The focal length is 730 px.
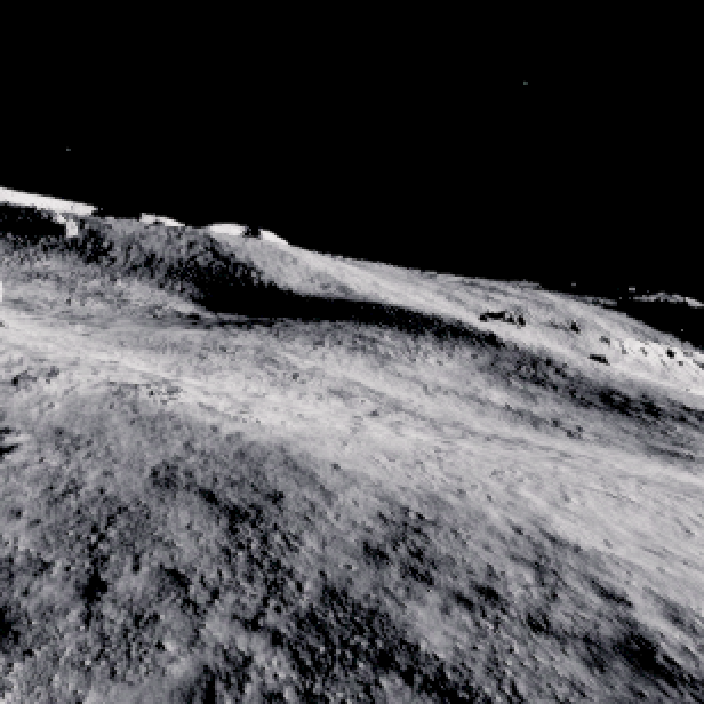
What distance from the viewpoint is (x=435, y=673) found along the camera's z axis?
9.11m

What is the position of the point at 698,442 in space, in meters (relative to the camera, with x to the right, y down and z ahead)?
(26.34, 6.83, 53.58)

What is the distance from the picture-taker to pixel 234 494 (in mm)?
13285

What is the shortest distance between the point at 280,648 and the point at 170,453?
6.23 metres

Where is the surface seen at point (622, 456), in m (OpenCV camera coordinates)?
(16.45, 6.23, 43.20)

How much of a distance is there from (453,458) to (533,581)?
8083 millimetres

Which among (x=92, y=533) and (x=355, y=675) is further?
(x=92, y=533)

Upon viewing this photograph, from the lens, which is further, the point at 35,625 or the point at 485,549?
the point at 485,549

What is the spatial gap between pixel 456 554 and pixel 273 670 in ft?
14.2

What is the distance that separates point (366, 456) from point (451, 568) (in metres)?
5.93

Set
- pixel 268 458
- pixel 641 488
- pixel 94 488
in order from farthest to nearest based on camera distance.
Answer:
pixel 641 488 → pixel 268 458 → pixel 94 488

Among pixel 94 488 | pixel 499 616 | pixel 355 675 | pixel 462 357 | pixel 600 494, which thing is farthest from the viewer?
pixel 462 357

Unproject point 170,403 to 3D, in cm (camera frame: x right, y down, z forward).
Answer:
(-423, 118, 1828)

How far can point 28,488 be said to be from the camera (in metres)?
12.2

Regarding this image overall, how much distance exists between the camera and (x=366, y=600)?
10.5m

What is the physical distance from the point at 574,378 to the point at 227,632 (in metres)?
68.6

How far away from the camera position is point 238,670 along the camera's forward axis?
8751mm

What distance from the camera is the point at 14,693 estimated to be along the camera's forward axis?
7.98m

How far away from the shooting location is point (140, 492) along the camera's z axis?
12704mm

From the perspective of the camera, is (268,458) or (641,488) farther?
(641,488)

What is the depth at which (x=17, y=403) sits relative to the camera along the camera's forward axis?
15.9m

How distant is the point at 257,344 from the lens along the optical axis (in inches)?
2352

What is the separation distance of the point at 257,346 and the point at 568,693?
164ft
